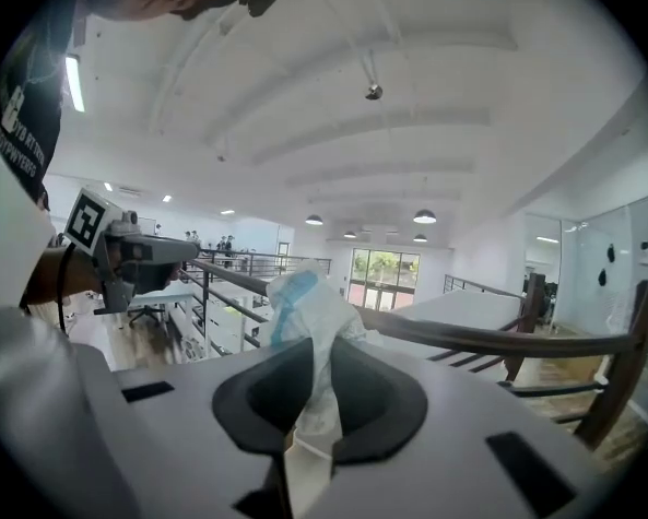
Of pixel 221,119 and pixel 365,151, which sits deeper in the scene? pixel 365,151
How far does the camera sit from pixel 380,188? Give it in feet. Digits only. 17.3
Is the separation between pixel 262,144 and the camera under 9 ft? No
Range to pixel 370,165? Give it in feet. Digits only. 14.0
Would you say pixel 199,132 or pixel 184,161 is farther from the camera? pixel 184,161
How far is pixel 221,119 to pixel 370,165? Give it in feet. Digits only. 13.0
